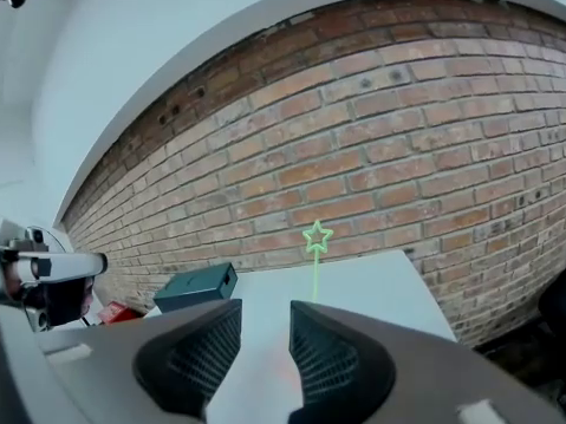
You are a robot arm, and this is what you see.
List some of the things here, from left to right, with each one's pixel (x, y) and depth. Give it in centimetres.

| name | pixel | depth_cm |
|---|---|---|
| red box | [115, 312] | 97.4 |
| dark teal box | [184, 289] | 49.1 |

